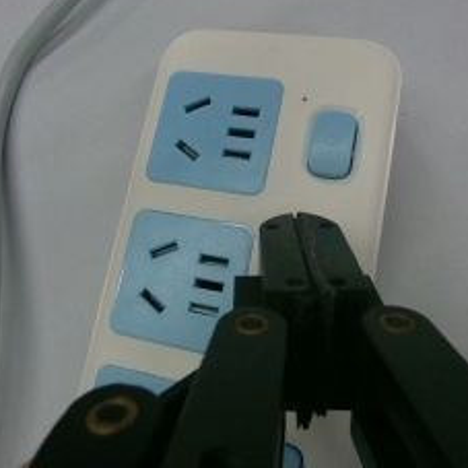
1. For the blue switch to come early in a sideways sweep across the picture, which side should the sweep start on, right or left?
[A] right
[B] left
A
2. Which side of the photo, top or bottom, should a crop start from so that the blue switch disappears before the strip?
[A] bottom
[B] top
A
